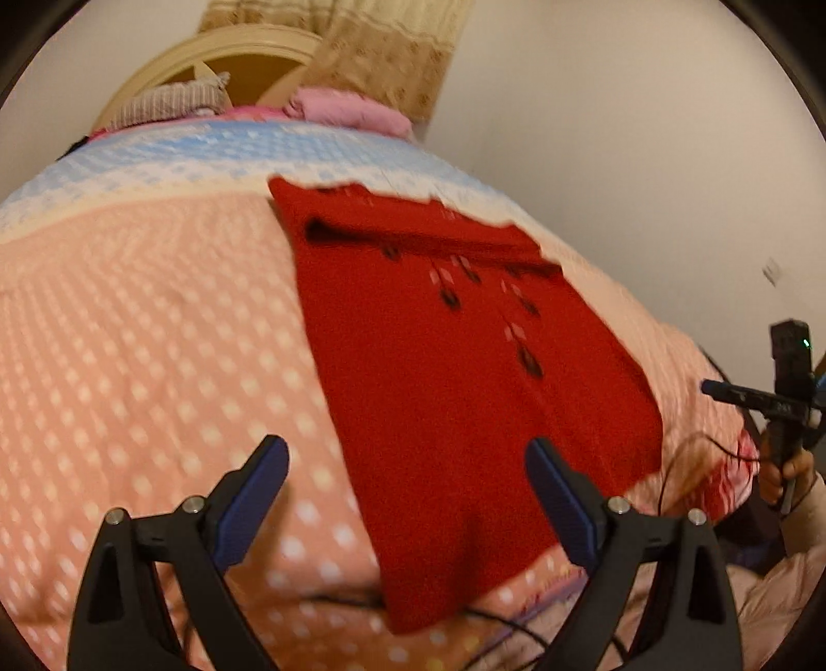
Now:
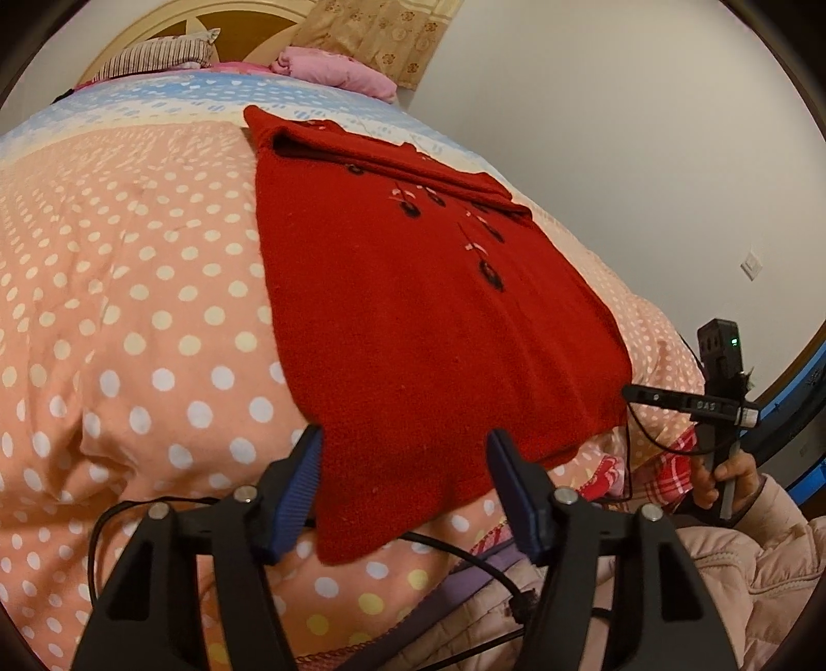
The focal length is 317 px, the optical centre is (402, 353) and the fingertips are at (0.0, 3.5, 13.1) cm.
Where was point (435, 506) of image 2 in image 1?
[486, 584]
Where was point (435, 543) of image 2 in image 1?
[485, 614]
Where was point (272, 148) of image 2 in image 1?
[306, 239]
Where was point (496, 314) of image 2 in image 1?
[537, 408]
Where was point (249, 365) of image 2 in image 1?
[327, 498]
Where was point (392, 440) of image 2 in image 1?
[448, 542]
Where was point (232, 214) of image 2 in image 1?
[280, 326]
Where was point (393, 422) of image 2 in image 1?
[450, 532]
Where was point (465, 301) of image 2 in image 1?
[509, 404]
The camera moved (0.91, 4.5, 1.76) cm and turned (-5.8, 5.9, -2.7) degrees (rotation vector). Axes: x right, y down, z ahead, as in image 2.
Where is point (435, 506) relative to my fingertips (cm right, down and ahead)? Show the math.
In image 1: (486, 584)
Lens distortion: too large to triangulate
Estimated depth ≈ 12.1 cm
Right of the camera ≈ 1.4 cm
Down from the camera ≈ 6.4 cm
From the fingertips = (right, down, depth) - fingertips = (1.4, 6.4, 12.1) - (0.0, 3.5, 13.1) = (1.4, 2.9, -1.0) cm
Is that point where the fingertips would close? no
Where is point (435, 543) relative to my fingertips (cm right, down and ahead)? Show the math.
In image 1: (485, 614)
Lens distortion: too large to triangulate
Estimated depth ≈ 11.1 cm
Right of the camera ≈ 1.3 cm
Down from the camera ≈ 7.7 cm
From the fingertips = (right, down, depth) - fingertips = (1.3, 7.7, 11.1) - (0.0, 3.5, 13.1) = (1.3, 4.2, -2.0) cm
Is that point where the fingertips would close? no
